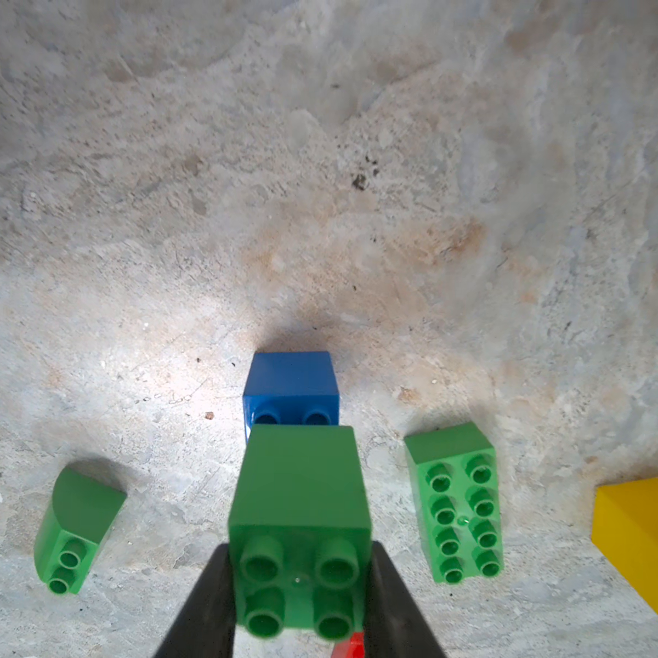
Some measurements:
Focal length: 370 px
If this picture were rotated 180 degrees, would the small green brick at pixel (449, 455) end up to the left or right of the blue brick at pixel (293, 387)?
Left.
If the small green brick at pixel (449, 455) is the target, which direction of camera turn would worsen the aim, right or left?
Left.
